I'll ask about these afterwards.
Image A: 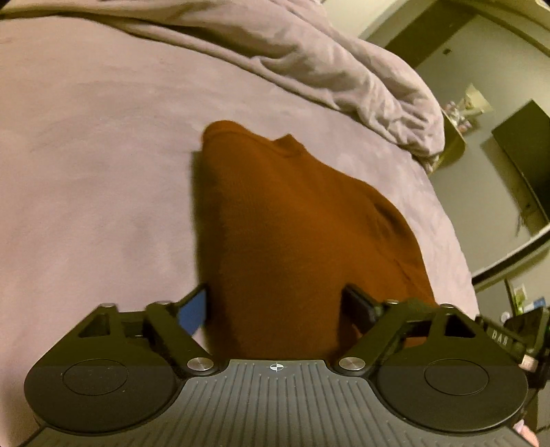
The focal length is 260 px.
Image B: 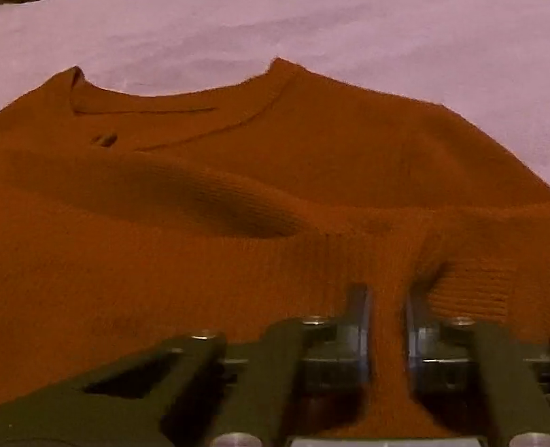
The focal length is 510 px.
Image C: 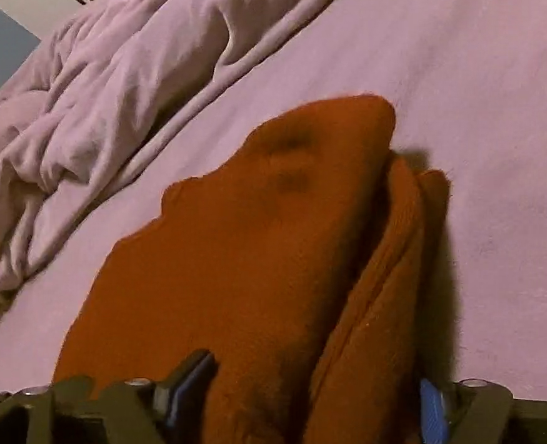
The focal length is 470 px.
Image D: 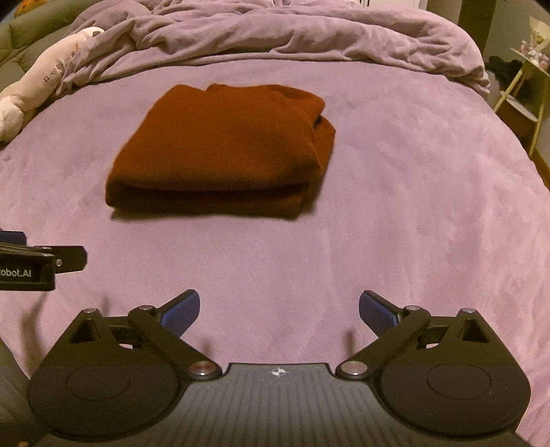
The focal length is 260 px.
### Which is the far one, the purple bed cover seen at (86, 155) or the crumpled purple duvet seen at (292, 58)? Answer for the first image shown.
crumpled purple duvet

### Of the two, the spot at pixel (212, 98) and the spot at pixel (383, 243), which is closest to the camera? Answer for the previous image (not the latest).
spot at pixel (383, 243)

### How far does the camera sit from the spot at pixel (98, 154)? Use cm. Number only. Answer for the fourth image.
32.8

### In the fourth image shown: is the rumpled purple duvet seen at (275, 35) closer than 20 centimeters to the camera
no

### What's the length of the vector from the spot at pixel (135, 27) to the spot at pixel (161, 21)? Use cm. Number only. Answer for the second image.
2.9

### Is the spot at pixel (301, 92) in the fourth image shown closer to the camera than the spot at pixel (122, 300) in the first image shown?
no

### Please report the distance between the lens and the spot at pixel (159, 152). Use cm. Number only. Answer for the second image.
26.4

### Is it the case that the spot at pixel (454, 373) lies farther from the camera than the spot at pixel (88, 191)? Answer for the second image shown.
no

